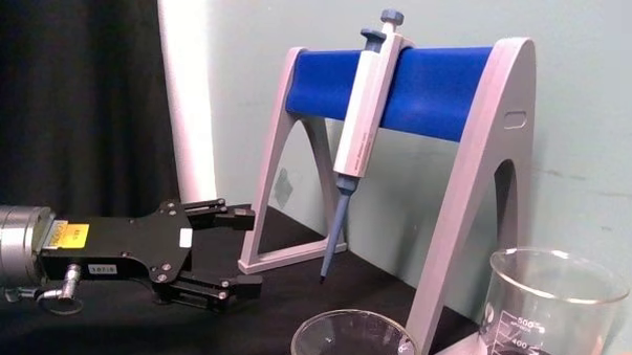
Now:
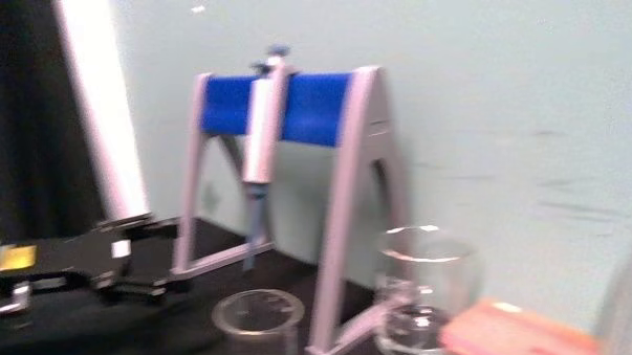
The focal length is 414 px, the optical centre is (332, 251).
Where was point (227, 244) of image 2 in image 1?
[297, 240]
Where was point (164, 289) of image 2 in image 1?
[230, 291]
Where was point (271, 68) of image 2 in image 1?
[382, 38]
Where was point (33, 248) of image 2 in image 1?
[85, 227]
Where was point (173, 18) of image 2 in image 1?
out of view
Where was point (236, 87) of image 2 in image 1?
[331, 63]
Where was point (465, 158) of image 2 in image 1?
[621, 169]
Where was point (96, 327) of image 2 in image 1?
[151, 316]
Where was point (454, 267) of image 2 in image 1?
[596, 312]
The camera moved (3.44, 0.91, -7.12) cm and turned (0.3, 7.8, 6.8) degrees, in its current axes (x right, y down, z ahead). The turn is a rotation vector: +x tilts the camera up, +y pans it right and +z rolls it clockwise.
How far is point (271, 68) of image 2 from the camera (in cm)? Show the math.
Same point in image 1: (382, 38)
Lens distortion: small
Corrected for the turn = (382, 38) rotated by (-0.3, -7.8, -6.8) degrees = (300, 40)
Parallax in x = 300 - 271 = 29 px
Pixels from centre = 300 - 332 = -32 px
Depth = (focal length × move right - pixels from centre × move ahead) / parallax = (414 × 3.44 - (-32) × (-7.12)) / 29 = (1424.16 - 227.84) / 29 = 1196.32 / 29 = 41.3 cm
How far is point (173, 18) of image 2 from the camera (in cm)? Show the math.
Same point in image 1: out of view, so can't triangulate
Estimated depth ≈ 72.5 cm
